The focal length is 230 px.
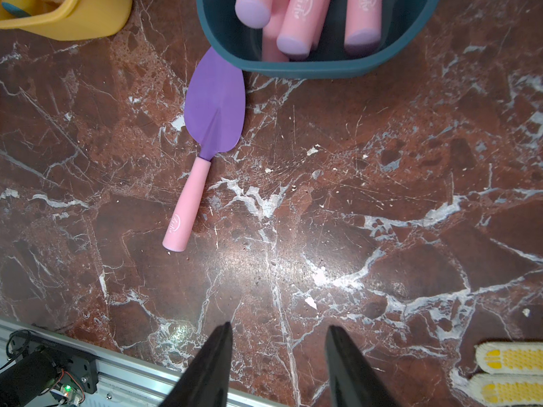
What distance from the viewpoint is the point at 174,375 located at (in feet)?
1.16

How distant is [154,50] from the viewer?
261mm

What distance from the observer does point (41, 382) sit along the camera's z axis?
1.289 feet

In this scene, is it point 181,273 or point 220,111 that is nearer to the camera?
point 220,111

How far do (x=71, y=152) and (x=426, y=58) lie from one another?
435mm

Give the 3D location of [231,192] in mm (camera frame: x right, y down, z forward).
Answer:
(-46, -12, 268)

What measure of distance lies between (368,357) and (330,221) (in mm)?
154

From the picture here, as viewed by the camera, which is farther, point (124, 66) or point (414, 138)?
point (124, 66)

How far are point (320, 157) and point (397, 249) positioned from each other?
0.380 feet

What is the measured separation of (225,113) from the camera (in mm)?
246

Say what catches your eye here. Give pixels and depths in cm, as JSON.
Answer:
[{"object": "pink handle", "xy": [187, 205], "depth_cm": 25.6}, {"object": "blue box", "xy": [312, 66], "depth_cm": 15.7}]

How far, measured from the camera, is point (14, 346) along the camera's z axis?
44.6 cm

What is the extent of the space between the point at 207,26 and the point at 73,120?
26.1cm

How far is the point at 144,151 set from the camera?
0.29m

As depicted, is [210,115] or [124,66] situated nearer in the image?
[210,115]

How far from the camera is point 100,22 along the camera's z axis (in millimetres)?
240

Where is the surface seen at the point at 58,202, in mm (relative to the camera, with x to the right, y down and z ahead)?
(-318, -1, 352)

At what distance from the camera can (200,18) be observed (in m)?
0.17
